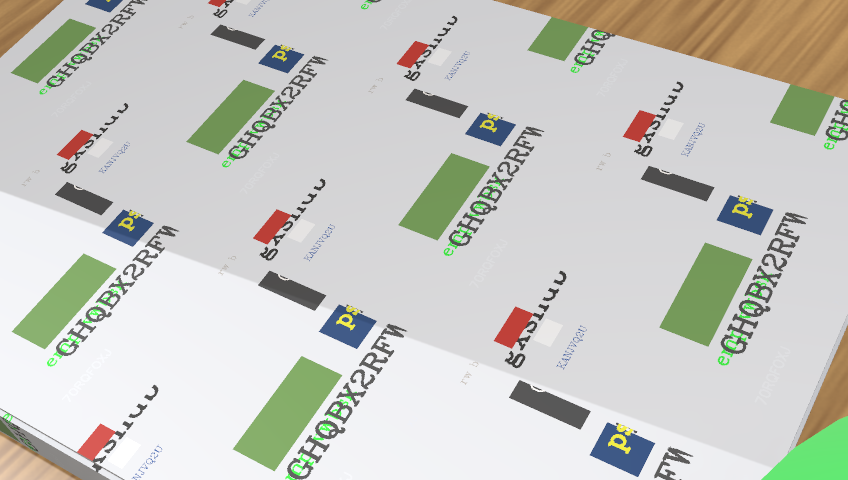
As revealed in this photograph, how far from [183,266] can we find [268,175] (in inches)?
1.06

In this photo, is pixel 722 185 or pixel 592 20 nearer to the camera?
pixel 722 185

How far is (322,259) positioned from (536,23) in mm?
77

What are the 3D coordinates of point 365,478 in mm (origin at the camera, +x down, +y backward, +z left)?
(39, -180, 10)

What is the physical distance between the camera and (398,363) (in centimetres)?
19.3

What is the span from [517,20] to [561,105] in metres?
0.029

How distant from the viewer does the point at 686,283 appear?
195 mm

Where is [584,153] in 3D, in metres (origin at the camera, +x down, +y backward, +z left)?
(-0.017, -0.218, -0.032)

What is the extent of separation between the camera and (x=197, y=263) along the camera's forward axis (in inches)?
8.38

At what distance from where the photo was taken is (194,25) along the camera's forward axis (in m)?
0.259

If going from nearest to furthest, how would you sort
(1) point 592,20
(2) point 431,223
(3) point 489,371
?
(3) point 489,371, (2) point 431,223, (1) point 592,20

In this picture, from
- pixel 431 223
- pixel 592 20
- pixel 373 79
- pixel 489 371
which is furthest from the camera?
pixel 592 20

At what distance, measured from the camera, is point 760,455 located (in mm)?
173

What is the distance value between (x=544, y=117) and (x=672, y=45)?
0.156 ft

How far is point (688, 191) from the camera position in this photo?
0.208 metres

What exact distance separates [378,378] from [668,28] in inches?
4.70

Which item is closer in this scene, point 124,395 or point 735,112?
point 124,395

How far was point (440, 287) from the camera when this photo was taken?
0.662 feet

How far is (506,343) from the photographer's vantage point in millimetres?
192

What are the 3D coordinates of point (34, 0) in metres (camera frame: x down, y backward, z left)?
(-0.065, -0.296, 0.106)

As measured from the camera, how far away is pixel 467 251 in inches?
8.12

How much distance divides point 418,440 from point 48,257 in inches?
3.48
